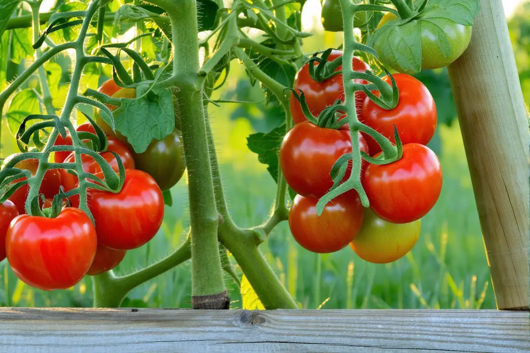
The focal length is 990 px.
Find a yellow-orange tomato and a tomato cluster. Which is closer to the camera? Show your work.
Yellow-orange tomato: pixel (384, 239), depth ≈ 79.2 cm
Tomato cluster: pixel (72, 225), depth ≈ 67.9 cm
Comparison: 67.9 < 79.2
Closer to the camera: tomato cluster
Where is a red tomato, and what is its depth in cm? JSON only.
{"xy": [51, 248], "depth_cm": 67.4}
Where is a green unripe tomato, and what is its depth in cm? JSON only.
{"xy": [431, 42], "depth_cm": 72.6}
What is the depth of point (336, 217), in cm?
76.2
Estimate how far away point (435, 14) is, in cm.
72.3
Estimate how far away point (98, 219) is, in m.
0.718
